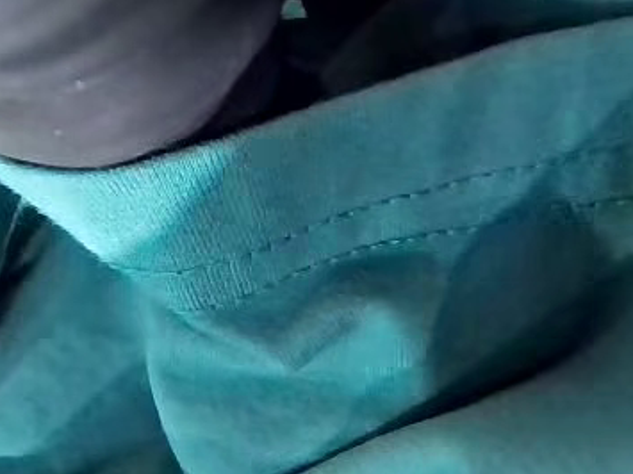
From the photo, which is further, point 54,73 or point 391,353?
point 391,353

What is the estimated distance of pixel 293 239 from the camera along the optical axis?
0.07 m

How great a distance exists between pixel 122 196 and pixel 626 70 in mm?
60

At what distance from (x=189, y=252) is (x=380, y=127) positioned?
2.7cm

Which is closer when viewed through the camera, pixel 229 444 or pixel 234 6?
pixel 234 6

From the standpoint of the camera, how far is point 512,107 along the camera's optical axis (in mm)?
68

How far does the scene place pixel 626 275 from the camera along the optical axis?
0.07 metres

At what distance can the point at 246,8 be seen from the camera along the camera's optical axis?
0.181ft

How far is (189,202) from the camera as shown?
62mm

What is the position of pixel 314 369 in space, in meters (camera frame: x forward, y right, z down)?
(0.072, 0.000, 0.018)

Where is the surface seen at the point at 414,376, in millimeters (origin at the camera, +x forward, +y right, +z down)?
(73, 13, 18)

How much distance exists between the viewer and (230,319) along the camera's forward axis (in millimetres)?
70

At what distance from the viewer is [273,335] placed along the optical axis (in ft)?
0.23

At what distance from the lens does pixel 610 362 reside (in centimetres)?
6.5

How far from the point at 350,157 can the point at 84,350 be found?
0.05m

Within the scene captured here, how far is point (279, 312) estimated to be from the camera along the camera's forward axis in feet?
0.23

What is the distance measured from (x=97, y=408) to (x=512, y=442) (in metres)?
0.06

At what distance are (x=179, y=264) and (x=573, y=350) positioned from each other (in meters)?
0.05

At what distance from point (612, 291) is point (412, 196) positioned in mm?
26

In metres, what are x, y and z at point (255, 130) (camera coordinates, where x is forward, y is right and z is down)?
(0.061, -0.007, -0.012)
